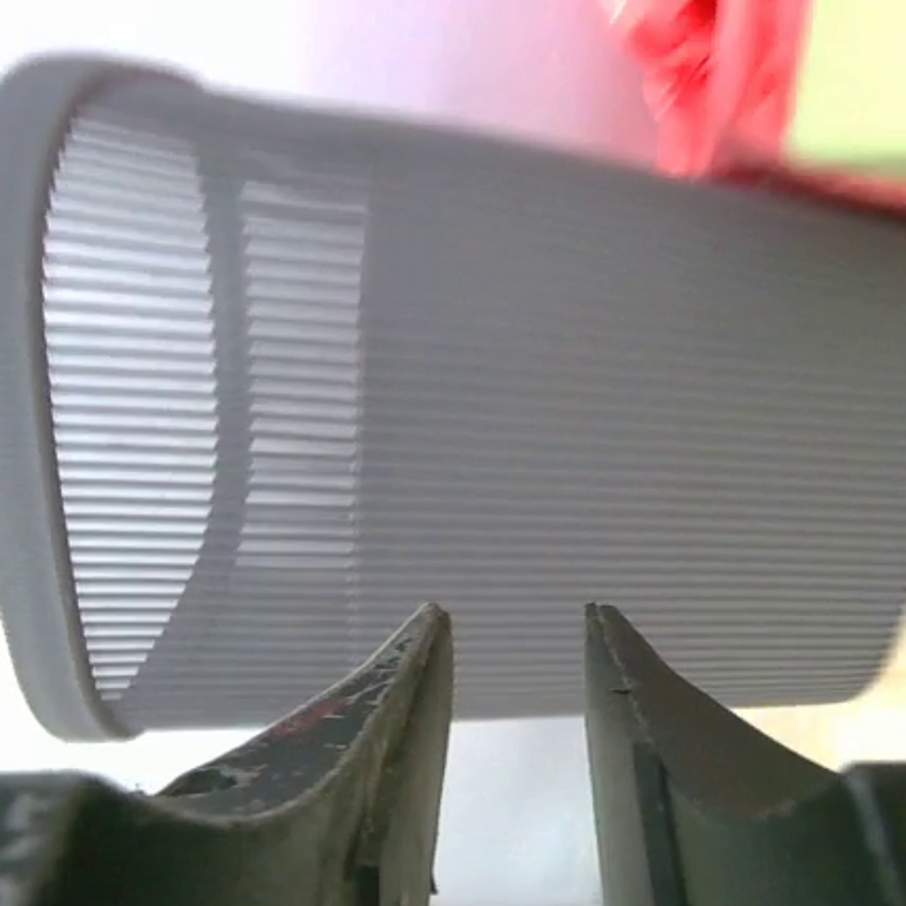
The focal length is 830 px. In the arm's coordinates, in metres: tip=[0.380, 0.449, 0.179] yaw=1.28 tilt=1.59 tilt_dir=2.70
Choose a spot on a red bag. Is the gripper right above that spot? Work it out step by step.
Red bag: pixel (684, 41)
Spot straight below the gripper: right of the picture
Offset right in the picture ≈ 0.021 m (measured parallel to the ground, though from here the point appears left of the landing spot)
Offset up in the picture ≈ 0.411 m
Picture right, in the arm's axes = (cos(yaw), sin(yaw)) = (cos(1.28), sin(1.28)) = (0.287, 0.958)
Picture up, in the arm's axes = (-sin(yaw), cos(yaw)) = (-0.958, 0.287)
Move = offset right × picture right + offset up × picture up = 0.021 × (0.287, 0.958) + 0.411 × (-0.958, 0.287) = (-0.388, 0.138) m
Target = tip + move = (0.380, 0.449) + (-0.388, 0.138) = (-0.008, 0.587) m
Length of the move = √((-0.388)² + 0.138²) = 0.412 m
Lined up (within 0.02 m)? 0.412 ≥ 0.02, so no
